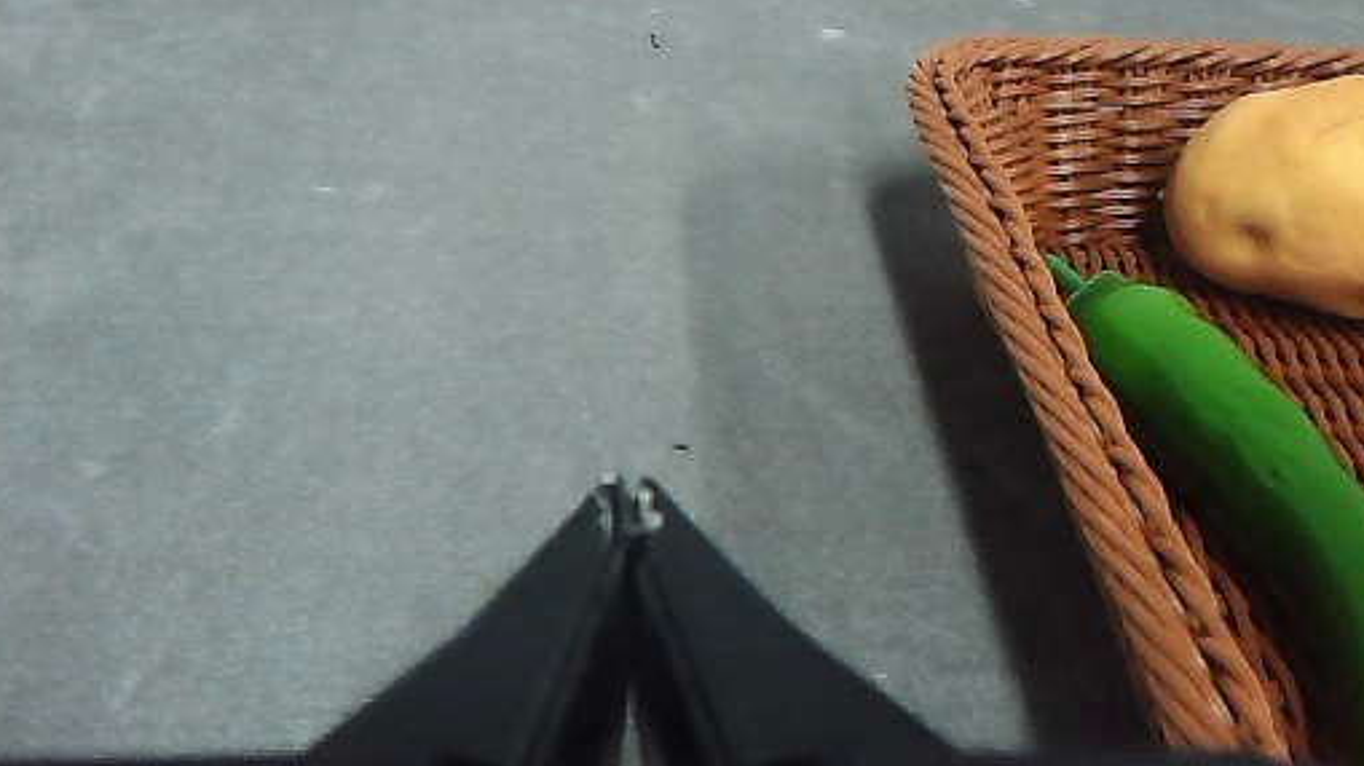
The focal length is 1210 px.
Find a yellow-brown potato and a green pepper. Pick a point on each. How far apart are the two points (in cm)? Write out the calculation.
Yellow-brown potato: pixel (1314, 194), depth ≈ 30.7 cm
Green pepper: pixel (1266, 480), depth ≈ 24.9 cm
Offset across the image ≈ 7.5 cm
Depth offset = 30.7 - 24.9 = 5.8 cm
Total distance = √(offset across the image² + depth offset²) = √(7.5² + 5.8²) = 9.5 cm
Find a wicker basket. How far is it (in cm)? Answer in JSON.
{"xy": [1051, 132], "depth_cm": 36.6}
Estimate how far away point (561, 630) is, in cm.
9.6
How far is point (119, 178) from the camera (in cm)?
39.7
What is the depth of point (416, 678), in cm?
8.9
